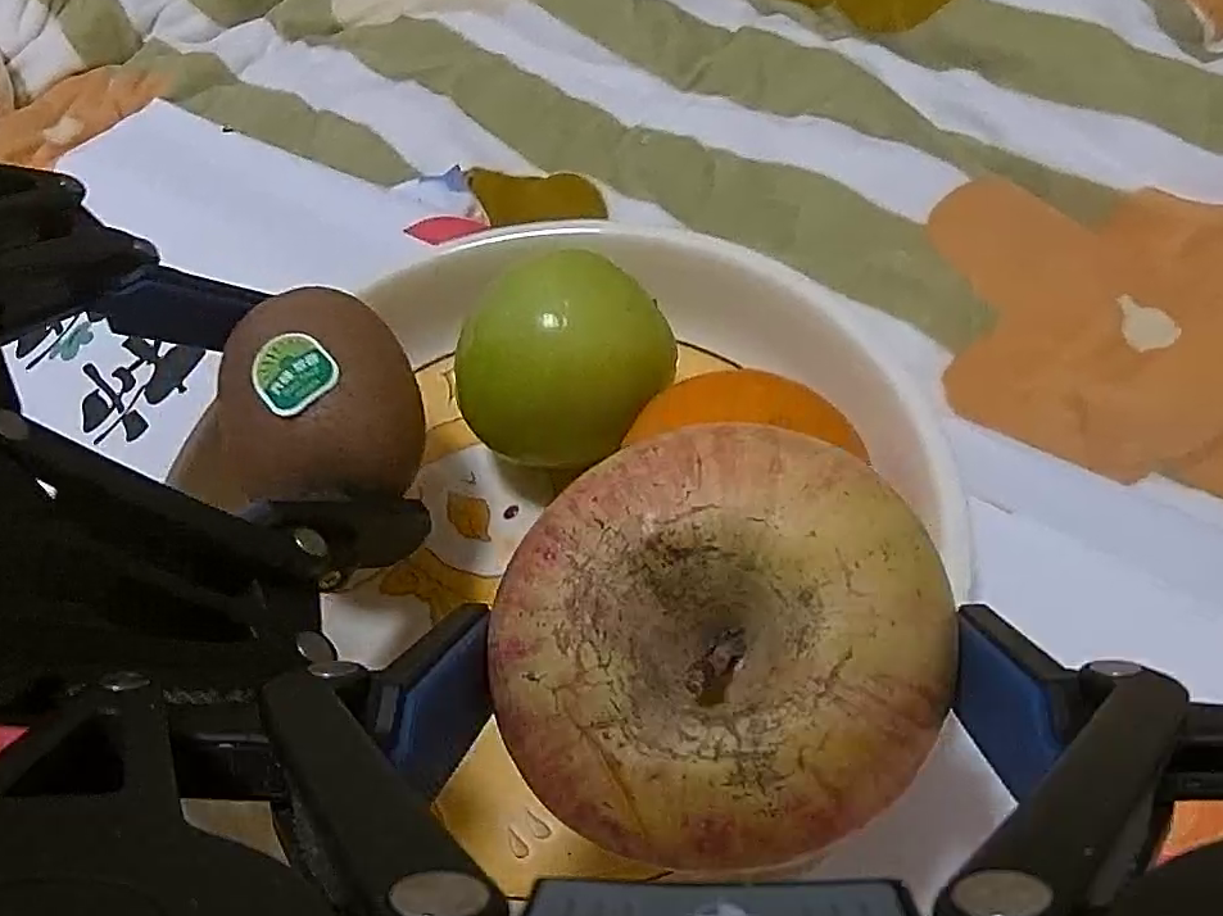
Looking through the camera, the apple at x=726, y=631 is about 5 inches away.
The image puts the kiwi at a depth of 8 inches.
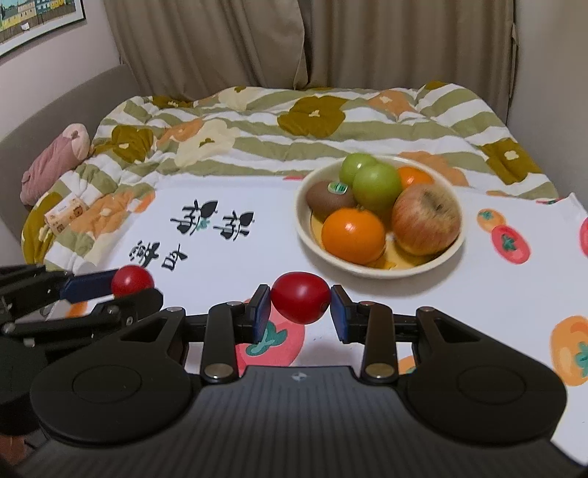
Looking through the camera, the pink plush is about 30 inches away.
The image puts the bowl at a depth of 12 inches.
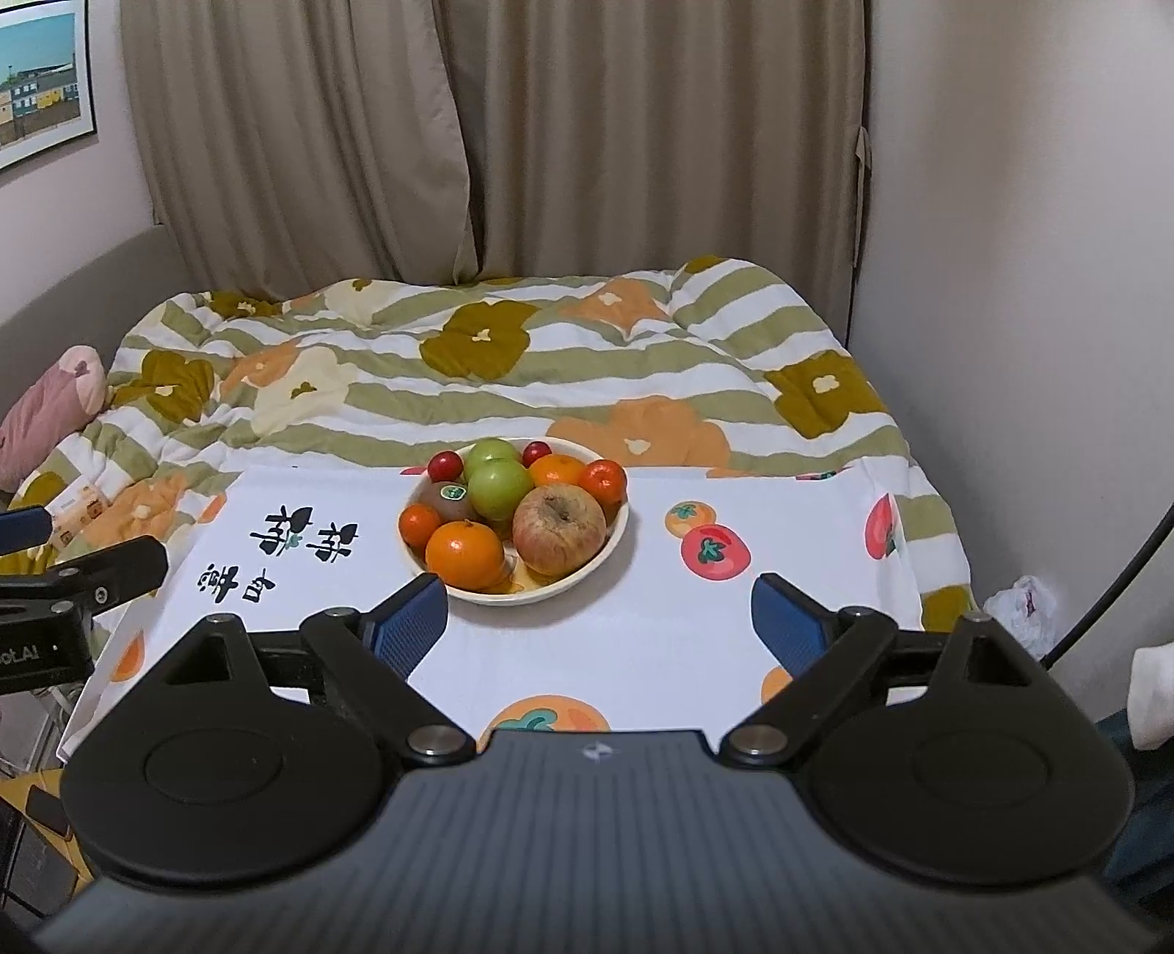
Looking through the camera, the red apple at x=560, y=528 is about 16 inches away.
The image puts the bowl at a depth of 15 inches.
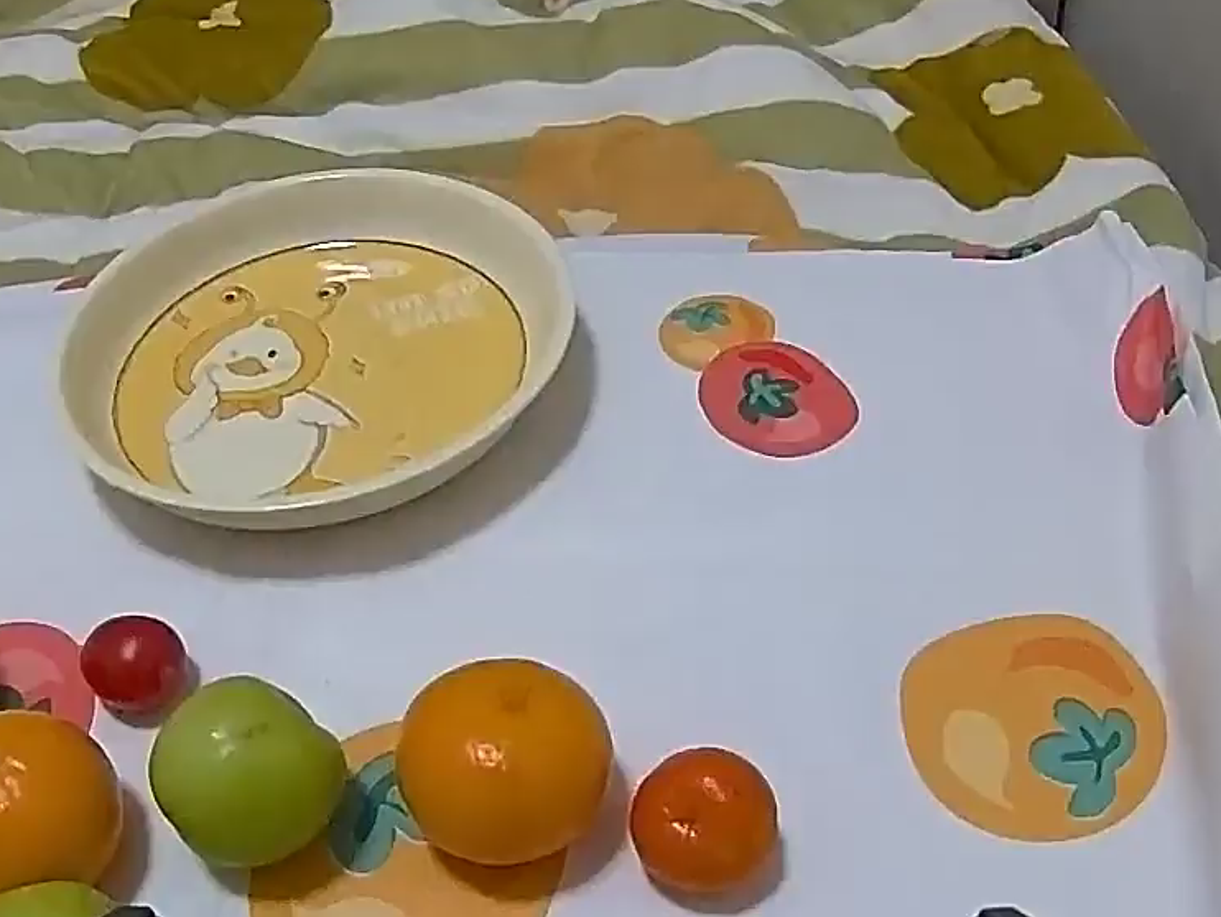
Looking through the camera, the white bowl is about 18 inches away.
The image puts the large orange at x=506, y=749 at a depth of 13 inches.
